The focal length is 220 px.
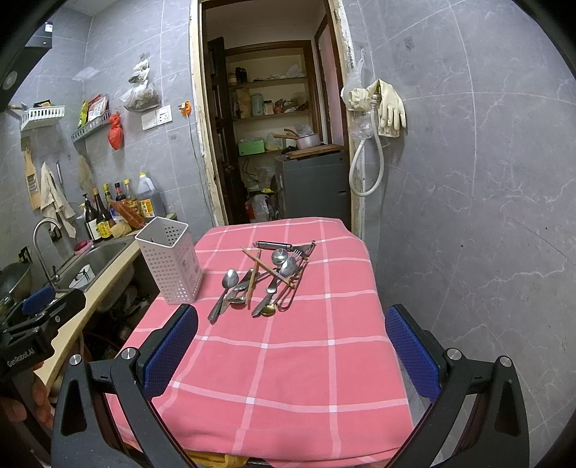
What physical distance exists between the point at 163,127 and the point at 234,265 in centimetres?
82.1

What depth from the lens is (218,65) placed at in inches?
52.30

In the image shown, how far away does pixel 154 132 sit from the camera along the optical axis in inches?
32.83

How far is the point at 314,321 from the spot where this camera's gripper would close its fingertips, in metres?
0.244

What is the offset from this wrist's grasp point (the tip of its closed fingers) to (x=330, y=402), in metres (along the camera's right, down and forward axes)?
(0.050, 0.161, 0.090)

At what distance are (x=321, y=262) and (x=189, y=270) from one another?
287 millimetres

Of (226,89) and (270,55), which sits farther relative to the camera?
(270,55)

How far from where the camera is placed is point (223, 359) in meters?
0.288

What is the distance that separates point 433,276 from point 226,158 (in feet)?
5.473

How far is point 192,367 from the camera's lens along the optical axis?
26.8 cm

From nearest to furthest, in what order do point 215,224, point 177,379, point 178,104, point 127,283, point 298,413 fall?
point 298,413 < point 177,379 < point 127,283 < point 178,104 < point 215,224

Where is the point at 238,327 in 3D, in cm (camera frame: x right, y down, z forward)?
(-8.7, 14.4, 35.3)

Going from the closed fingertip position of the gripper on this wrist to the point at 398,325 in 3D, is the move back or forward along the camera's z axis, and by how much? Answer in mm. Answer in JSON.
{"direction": "back", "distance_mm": 37}

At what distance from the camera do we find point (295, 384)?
24.9 cm

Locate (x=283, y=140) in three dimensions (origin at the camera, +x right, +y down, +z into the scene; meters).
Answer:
(-0.053, -1.008, 2.020)

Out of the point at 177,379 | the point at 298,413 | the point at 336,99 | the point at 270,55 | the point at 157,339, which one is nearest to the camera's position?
the point at 157,339

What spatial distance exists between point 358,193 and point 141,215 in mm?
1072

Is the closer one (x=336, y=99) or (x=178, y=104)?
(x=178, y=104)

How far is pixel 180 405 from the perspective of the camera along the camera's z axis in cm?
20.8

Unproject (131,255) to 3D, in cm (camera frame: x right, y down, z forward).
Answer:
(-56.4, 4.4, 64.4)

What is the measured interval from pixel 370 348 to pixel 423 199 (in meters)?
0.642

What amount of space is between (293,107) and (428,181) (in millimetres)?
1829

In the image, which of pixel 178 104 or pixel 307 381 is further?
pixel 178 104

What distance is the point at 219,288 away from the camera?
0.463 meters

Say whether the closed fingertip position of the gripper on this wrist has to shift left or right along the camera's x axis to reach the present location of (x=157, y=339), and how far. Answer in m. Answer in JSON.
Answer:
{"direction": "left", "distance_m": 0.055}

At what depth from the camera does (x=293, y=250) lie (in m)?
0.564

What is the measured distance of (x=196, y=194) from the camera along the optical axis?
3.306 ft
